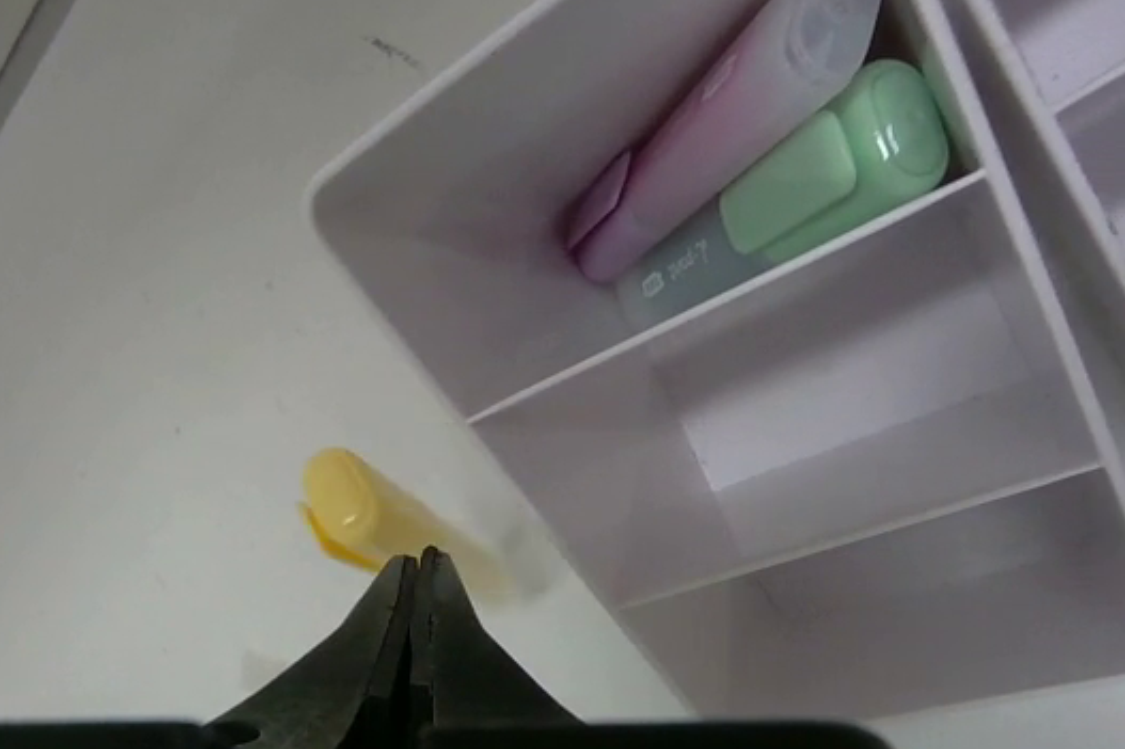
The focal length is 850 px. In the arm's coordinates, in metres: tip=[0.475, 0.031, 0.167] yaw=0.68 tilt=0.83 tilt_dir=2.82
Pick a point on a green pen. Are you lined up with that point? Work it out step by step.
Green pen: at (867, 156)
Spot straight below the gripper: (657, 444)
Error right in the image ≈ 0.062 m
Error up in the image ≈ 0.069 m
Image right, in the arm's axes = (cos(yaw), sin(yaw)) = (cos(0.68), sin(0.68)) = (0.778, 0.629)
Image up, in the arm's axes = (-sin(yaw), cos(yaw)) = (-0.629, 0.778)
Move = error right * image right + error up * image up = 0.062 * (0.778, 0.629) + 0.069 * (-0.629, 0.778) = (0.005, 0.093) m
Goal = tip + move = (0.475, 0.031) + (0.005, 0.093) = (0.480, 0.124) m
Length of the move = sqrt(0.005^2 + 0.093^2) = 0.093 m
Lined up (within 0.02 m)? 0.093 >= 0.02, so no
